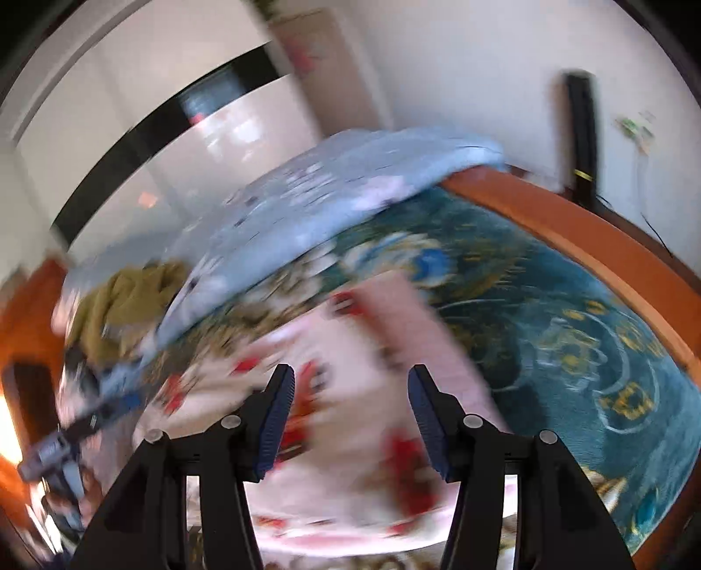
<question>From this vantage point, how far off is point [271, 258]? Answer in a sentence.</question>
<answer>Measured from the camera, point [271, 258] is 50.2 centimetres away.</answer>
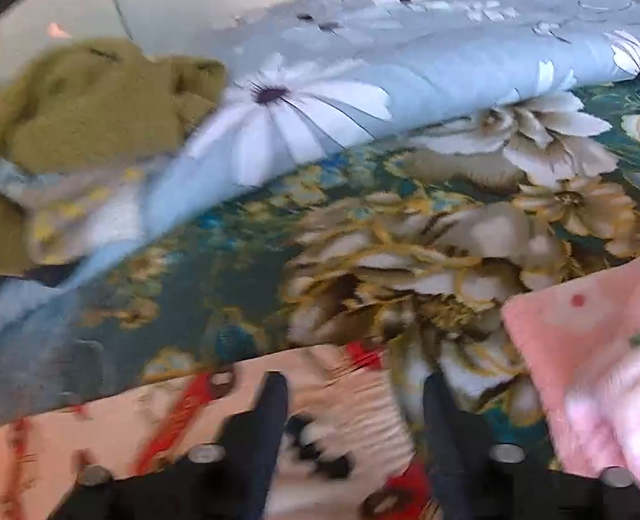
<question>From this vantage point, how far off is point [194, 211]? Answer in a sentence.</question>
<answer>Measured from the camera, point [194, 211] is 33.1 centimetres away.</answer>
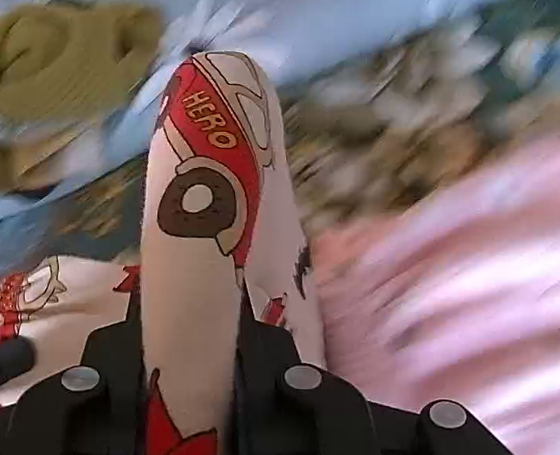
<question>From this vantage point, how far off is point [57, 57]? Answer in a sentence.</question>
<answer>Measured from the camera, point [57, 57] is 46.0 centimetres away.</answer>
